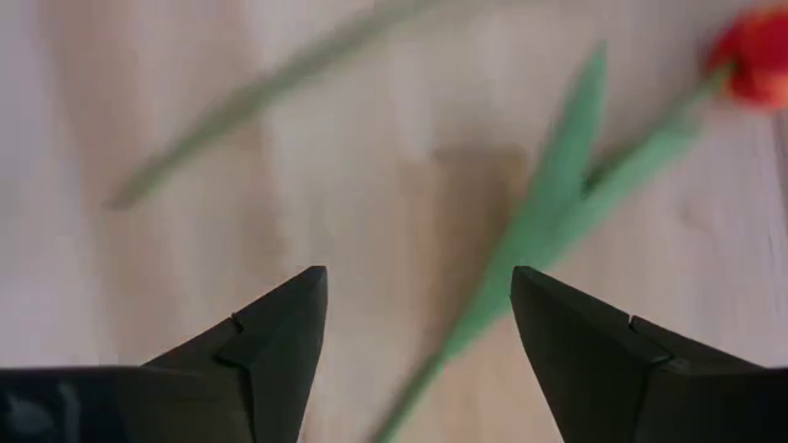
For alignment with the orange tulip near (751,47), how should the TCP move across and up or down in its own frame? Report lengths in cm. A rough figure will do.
Go 11 centimetres to the right and 6 centimetres up.

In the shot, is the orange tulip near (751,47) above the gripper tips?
Yes.

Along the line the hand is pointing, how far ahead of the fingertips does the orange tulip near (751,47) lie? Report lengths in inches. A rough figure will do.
2 inches in the pointing direction.

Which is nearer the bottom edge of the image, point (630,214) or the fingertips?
The fingertips are closer to the bottom edge than point (630,214).

